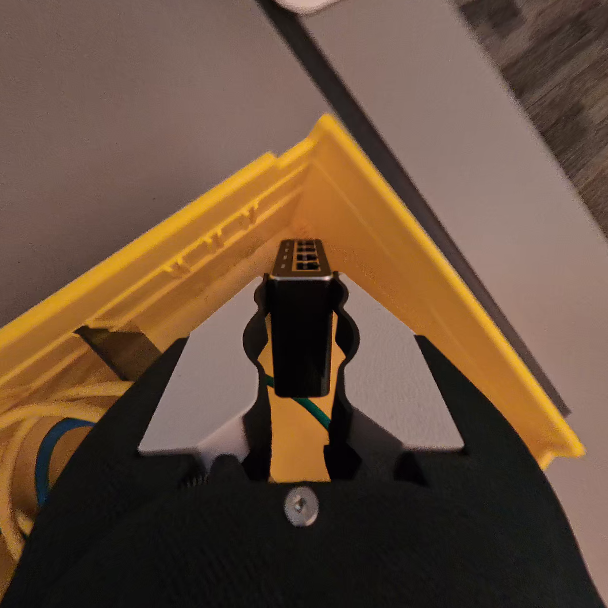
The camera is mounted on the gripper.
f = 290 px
Q: How far does the camera sit from the black switch @ (302, 334) (cm)?
A: about 13.2 cm
Q: The black switch @ (302, 334) from the point at (496, 34), distance (cm)?
A: about 180.4 cm
Q: what is distance of the point at (62, 309) to the camera
Report lengths in cm.
A: about 10.7 cm
Q: Tell me how far into the scene the point at (274, 426) sits, measured from the camera. Report lengths in cm.
A: about 21.5 cm
Q: Find the depth of the point at (184, 8). Report lengths in cm.
A: about 22.6 cm
